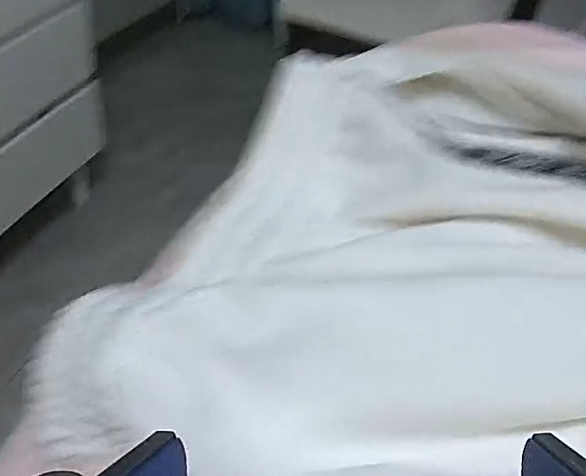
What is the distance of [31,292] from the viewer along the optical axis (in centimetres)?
131.3

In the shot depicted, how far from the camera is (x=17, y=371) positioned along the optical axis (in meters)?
1.17

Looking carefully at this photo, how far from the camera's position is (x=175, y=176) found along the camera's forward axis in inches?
63.05

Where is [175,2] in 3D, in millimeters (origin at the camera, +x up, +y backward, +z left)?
(787, -2160, 403)

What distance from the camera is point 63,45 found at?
3.945 ft

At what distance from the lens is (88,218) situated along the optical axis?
147.6cm

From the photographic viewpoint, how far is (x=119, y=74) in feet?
6.27

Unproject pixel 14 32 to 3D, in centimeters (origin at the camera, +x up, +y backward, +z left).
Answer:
(35.8, -107.4, 48.7)

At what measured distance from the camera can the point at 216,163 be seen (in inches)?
64.73

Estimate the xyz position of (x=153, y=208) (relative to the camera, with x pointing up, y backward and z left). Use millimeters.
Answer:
(68, -1512, 314)

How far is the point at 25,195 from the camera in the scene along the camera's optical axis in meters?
1.27

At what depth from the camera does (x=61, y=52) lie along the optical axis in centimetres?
120.3
